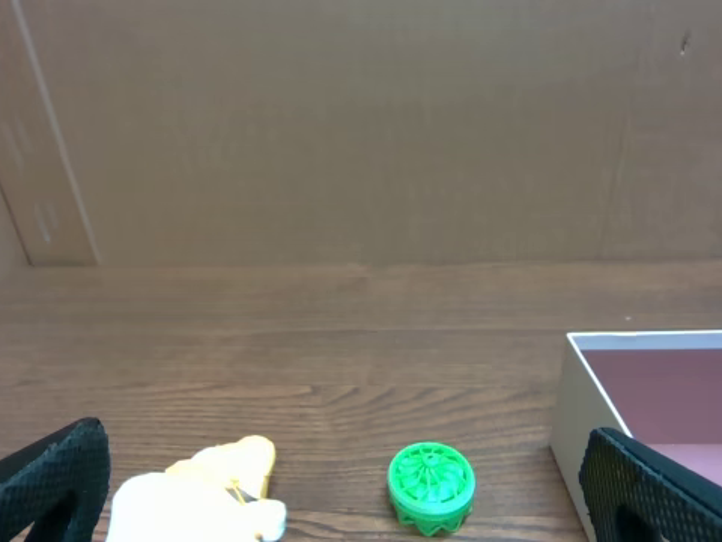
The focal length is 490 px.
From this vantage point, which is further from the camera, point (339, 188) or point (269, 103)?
point (339, 188)

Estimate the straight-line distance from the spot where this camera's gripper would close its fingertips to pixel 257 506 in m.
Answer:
0.19

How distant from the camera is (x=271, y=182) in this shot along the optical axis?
59.7 cm

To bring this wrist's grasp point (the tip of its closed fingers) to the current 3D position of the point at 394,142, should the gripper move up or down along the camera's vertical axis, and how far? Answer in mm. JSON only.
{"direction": "up", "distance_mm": 183}

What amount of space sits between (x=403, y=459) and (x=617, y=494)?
235mm

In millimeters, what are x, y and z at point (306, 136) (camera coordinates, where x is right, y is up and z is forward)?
(-65, 157, 570)

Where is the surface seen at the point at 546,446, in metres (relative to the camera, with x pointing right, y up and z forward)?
(0.129, -0.122, 0.342)

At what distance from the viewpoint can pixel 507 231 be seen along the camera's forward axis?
1.979 ft

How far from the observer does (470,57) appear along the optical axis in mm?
523

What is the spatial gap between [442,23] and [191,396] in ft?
1.45

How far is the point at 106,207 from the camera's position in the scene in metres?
0.63

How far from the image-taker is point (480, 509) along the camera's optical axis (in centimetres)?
29.9

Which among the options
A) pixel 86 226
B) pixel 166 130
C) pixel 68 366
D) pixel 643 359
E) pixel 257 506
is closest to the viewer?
pixel 257 506

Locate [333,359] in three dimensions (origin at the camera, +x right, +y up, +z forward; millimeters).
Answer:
(-26, -81, 450)

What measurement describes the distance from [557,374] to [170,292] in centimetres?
44.0

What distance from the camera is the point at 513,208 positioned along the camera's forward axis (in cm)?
59.1

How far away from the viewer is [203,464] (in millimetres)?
271

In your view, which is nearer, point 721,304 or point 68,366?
point 68,366

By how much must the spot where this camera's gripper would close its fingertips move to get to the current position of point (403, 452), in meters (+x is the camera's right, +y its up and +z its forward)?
(0.030, -0.081, 0.214)

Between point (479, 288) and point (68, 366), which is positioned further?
point (479, 288)

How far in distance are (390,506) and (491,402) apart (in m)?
0.13

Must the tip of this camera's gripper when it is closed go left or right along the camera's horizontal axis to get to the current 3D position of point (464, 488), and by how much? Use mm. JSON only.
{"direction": "right", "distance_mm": 63}

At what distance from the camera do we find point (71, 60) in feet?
1.81

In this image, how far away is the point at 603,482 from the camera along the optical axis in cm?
8.9

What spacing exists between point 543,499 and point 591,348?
0.10 m

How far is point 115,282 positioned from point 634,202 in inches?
25.57

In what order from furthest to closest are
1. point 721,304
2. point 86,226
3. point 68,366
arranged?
point 86,226
point 721,304
point 68,366
